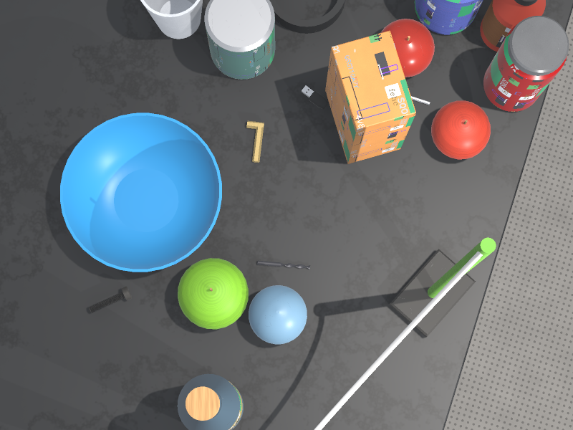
What's the z-distance of the bowl seen at column 140, row 192 from the camera? A rough figure will do.
1.3 m
What's the z-distance of the box seen at column 369, row 97 from the camera? A rough figure will do.
1.2 m
What's the z-distance of the bolt seen at column 112, row 299 from the camera? A rough figure will do.
1.3 m
What's the z-distance of the spot at column 133, row 3 from the camera? A rough figure will do.
1.4 m
What's the z-distance of the spot at column 517, row 195 from the camera? A rough figure will do.
2.3 m
What's the z-distance of the spot at column 462, row 12 from the camera? A rough figure will do.
1.3 m
